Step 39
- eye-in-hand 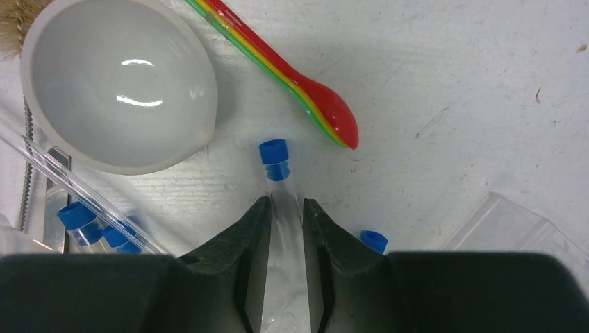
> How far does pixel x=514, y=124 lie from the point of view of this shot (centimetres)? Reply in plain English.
Pixel x=514, y=124 is at a depth of 15.4 centimeters.
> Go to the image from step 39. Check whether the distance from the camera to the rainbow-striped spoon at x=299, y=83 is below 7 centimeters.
No.
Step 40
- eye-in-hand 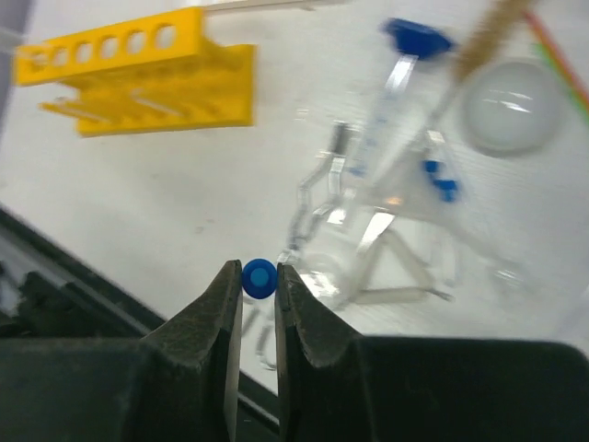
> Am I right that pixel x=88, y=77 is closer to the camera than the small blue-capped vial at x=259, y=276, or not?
No.
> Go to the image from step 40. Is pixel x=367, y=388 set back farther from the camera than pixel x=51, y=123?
No.
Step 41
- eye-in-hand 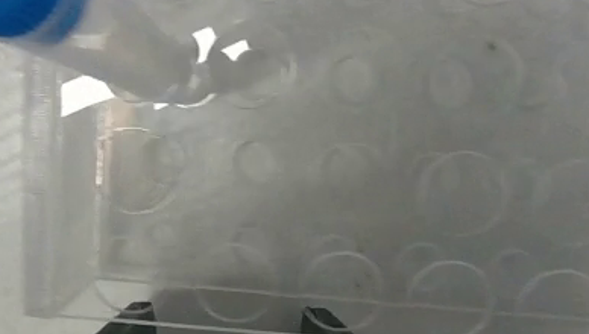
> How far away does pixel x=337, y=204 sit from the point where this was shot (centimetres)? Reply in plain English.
The camera sees pixel x=337, y=204 at a depth of 14.6 centimeters.
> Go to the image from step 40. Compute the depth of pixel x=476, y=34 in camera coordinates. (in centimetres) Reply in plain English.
The depth of pixel x=476, y=34 is 31.4 centimeters.
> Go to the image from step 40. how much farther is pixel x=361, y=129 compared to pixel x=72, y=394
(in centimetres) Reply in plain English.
Subtracting the depth of pixel x=72, y=394 from that of pixel x=361, y=129 gives 32.2 centimeters.
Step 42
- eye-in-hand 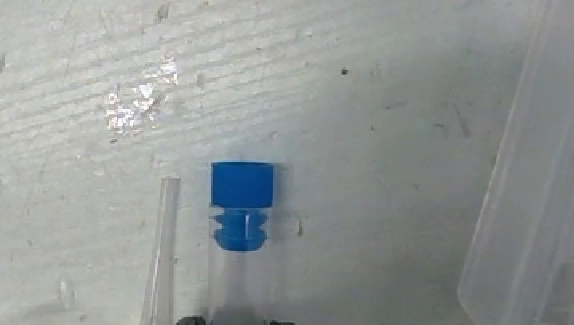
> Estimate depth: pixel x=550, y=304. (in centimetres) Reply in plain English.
The distance from the camera to pixel x=550, y=304 is 14.3 centimeters.
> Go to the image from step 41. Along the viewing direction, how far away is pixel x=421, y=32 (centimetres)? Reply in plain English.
Pixel x=421, y=32 has a depth from the camera of 14.3 centimeters.
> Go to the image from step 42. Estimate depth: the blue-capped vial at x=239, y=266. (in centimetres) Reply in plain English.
The blue-capped vial at x=239, y=266 appears at a camera distance of 14.7 centimeters.
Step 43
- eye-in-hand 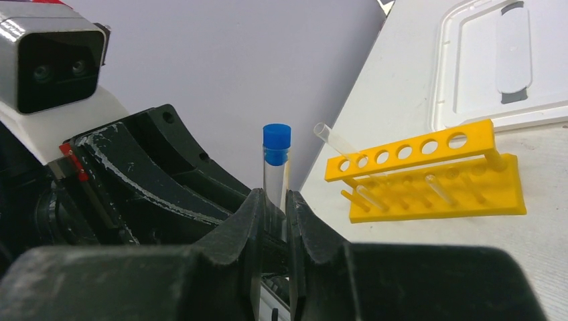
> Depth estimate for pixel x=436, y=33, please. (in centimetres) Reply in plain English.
The depth of pixel x=436, y=33 is 56.3 centimeters.
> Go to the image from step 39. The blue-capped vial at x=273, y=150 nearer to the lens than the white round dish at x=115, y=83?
No.
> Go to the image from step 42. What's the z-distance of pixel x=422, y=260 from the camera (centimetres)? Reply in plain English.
The distance from the camera to pixel x=422, y=260 is 14.4 centimeters.
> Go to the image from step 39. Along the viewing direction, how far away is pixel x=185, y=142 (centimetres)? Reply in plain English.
Along the camera's viewing axis, pixel x=185, y=142 is 11.9 centimeters out.
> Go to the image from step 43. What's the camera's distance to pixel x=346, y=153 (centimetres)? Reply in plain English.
Measured from the camera, pixel x=346, y=153 is 40.0 centimeters away.
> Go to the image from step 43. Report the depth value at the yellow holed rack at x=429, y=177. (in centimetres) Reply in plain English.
The distance between the lens and the yellow holed rack at x=429, y=177 is 33.6 centimeters.
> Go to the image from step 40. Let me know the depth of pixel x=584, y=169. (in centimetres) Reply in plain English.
Pixel x=584, y=169 lies at roughly 29.5 centimeters from the camera.
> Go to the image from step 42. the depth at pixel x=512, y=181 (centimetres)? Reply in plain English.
From where the picture was taken, pixel x=512, y=181 is about 14.2 centimeters away.
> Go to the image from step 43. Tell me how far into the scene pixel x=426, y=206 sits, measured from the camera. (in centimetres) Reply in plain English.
Pixel x=426, y=206 sits 39.9 centimeters from the camera.
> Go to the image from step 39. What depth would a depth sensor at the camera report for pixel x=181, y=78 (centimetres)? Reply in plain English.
Pixel x=181, y=78 appears at a camera distance of 11.3 centimeters.
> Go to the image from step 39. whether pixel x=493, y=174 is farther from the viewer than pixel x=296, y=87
Yes.
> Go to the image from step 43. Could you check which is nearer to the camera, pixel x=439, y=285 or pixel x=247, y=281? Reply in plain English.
Depth-wise, of pixel x=439, y=285 and pixel x=247, y=281, the nearer is pixel x=439, y=285.
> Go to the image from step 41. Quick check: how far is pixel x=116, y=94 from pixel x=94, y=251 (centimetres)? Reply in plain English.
Pixel x=116, y=94 and pixel x=94, y=251 are 3.6 centimeters apart.
